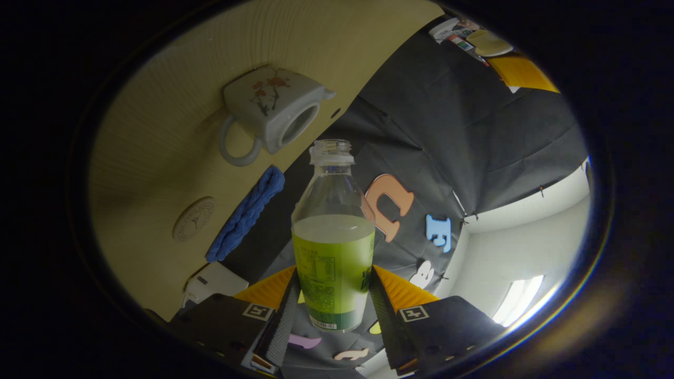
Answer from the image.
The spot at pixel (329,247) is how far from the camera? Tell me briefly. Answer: Close to 9.6 cm.
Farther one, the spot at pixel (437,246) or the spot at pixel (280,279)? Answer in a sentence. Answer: The spot at pixel (437,246), it's more distant.
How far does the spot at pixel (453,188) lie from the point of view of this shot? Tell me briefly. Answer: About 120.2 cm.
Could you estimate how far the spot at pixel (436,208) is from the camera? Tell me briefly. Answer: About 109.1 cm.
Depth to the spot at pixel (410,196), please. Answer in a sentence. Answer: The depth is 97.3 cm.
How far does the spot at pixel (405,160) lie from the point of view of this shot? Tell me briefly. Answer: 100.6 cm from the camera.
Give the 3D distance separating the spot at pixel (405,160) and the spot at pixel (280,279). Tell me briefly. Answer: approx 106.6 cm
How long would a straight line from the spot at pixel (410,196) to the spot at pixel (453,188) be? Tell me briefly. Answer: Looks like 59.1 cm.
